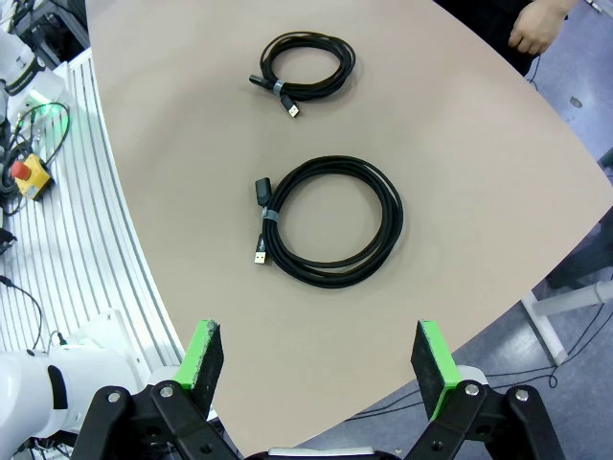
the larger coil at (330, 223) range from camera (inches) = 15
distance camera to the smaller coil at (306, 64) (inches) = 18
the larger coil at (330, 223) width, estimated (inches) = 6
